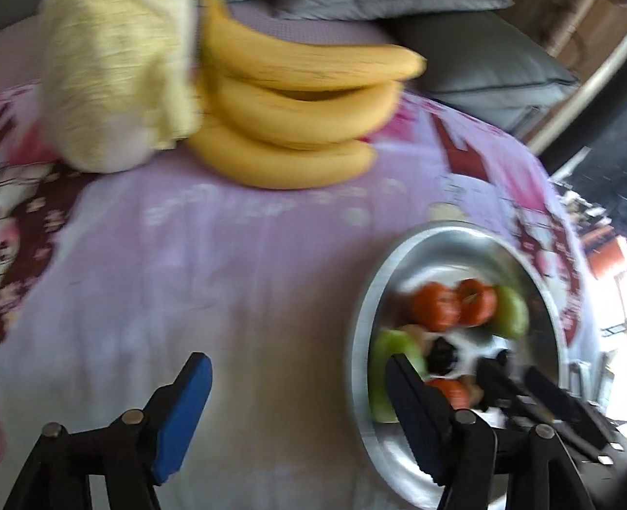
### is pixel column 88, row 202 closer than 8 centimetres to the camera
No

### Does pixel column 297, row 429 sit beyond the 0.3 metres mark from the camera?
No

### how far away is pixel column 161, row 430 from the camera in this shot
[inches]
Its depth is about 2.4 inches.

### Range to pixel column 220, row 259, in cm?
Depth: 19.6 centimetres.

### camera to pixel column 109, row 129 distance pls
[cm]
14.3 centimetres or so.

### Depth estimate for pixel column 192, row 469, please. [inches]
Estimated at 5.2 inches.

